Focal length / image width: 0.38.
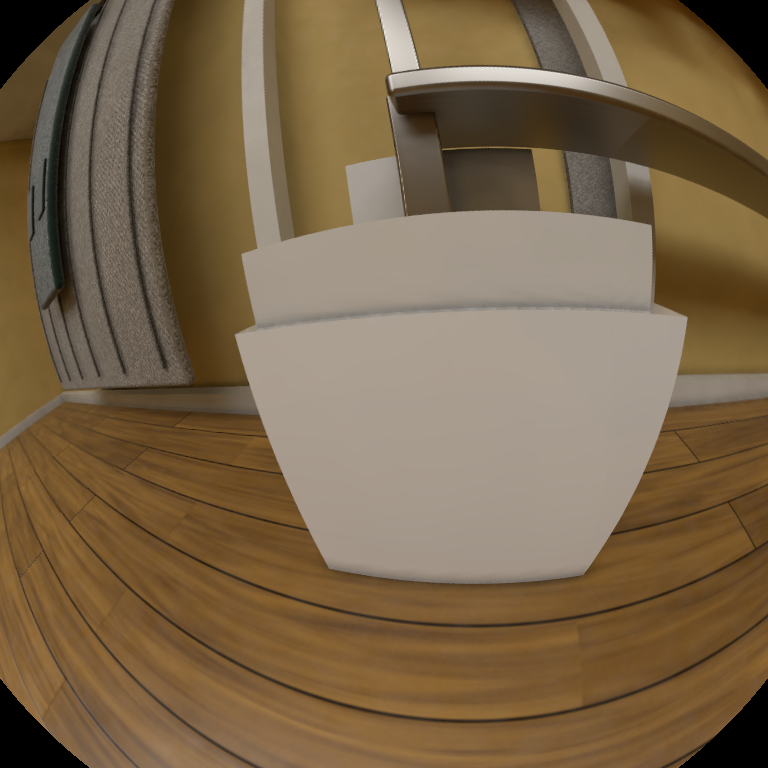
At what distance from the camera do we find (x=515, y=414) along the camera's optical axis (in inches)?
8.53

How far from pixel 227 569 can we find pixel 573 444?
55.0 centimetres

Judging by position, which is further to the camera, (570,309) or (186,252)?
(186,252)

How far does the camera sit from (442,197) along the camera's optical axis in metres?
0.304

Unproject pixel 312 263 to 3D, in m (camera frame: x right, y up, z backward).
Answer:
(-0.056, 0.094, -0.209)

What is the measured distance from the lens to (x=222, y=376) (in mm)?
995

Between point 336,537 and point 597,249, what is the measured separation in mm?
417

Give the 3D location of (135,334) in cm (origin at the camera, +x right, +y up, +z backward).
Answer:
(-68.8, 13.7, -59.4)

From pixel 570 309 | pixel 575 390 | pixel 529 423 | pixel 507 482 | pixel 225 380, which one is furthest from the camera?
pixel 225 380

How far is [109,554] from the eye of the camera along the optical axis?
1.205 feet

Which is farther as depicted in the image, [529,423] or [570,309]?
[529,423]

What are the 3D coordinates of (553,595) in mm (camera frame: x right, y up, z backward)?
(241, -301, -288)

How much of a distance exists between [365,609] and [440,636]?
0.113 metres

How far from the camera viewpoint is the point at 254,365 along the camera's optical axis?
0.824 ft

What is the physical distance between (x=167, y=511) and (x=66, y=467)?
33.33 inches

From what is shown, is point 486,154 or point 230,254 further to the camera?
point 230,254

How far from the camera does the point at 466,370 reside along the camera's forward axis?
0.690 ft

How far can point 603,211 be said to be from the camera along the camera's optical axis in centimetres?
48.9

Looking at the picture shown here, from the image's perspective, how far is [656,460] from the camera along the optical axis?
44.3cm

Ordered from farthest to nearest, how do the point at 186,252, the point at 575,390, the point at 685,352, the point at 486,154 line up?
1. the point at 186,252
2. the point at 685,352
3. the point at 486,154
4. the point at 575,390

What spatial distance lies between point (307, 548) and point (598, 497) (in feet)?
1.461

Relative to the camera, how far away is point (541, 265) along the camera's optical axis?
173mm

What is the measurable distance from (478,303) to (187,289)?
107.3 cm
